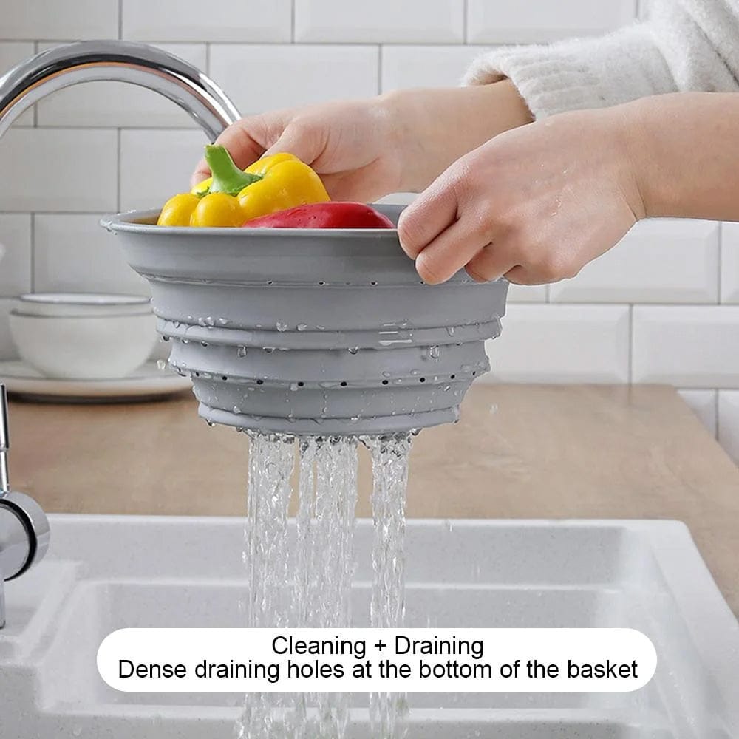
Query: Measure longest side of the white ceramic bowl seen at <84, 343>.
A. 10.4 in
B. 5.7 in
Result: B
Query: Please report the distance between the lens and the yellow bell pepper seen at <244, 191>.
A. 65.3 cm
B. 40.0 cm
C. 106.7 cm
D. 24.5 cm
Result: C
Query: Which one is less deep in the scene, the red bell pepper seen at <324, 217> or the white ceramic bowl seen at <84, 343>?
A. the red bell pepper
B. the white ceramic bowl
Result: A
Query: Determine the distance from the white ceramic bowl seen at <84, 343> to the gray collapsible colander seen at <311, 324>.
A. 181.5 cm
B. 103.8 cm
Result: B
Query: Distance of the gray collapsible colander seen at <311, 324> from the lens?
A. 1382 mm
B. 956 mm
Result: B
